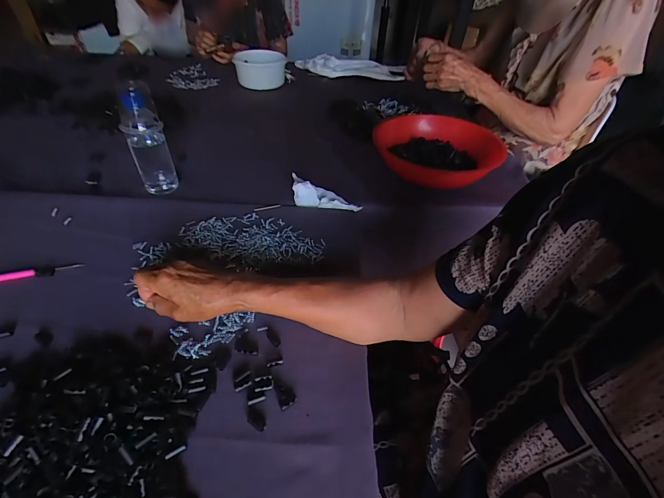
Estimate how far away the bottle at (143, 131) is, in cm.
55.5
